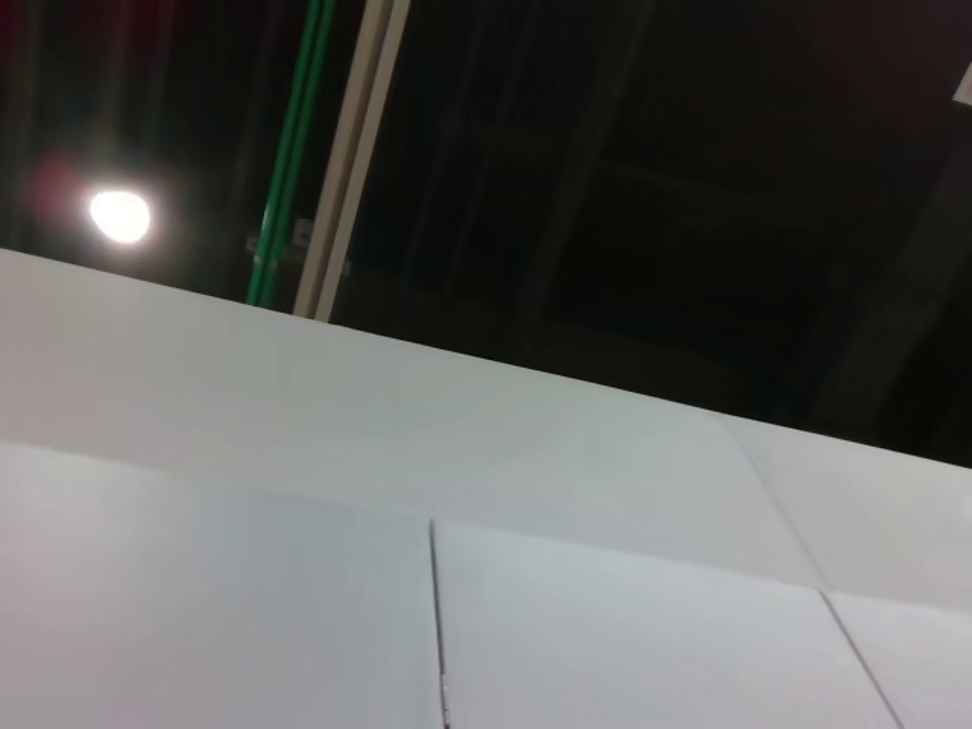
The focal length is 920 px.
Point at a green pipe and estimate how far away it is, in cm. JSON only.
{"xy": [296, 152], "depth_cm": 222.5}
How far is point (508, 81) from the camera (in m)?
2.193
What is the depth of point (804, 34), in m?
2.233
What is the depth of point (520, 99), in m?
2.218
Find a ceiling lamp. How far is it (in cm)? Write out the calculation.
Pixel: (120, 213)
Opposite edges: (90, 217), (151, 217)
Size in pixels = 151 − 90 = 61 px
Physical size ≈ 14.3 cm
Distance from the camera = focal length × physical size / size in pixels = 920 × 14.3 / 61 = 215.7 cm
